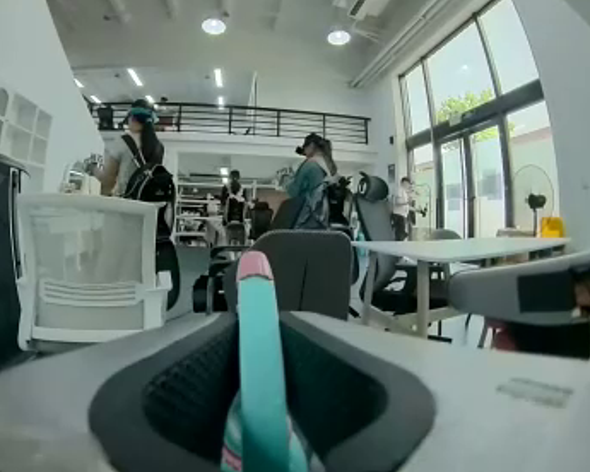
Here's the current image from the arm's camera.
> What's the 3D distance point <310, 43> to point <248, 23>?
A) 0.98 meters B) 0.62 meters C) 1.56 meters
C)
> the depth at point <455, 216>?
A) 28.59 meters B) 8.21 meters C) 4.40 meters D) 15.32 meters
C)
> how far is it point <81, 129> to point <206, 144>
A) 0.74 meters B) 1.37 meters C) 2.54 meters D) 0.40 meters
C)
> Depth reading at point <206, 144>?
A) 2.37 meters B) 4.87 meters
B)
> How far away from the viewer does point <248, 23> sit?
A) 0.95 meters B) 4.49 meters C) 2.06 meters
B)
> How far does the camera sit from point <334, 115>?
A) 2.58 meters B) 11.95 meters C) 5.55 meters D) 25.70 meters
C)
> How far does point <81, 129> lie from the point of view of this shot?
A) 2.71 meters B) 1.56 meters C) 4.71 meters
A)
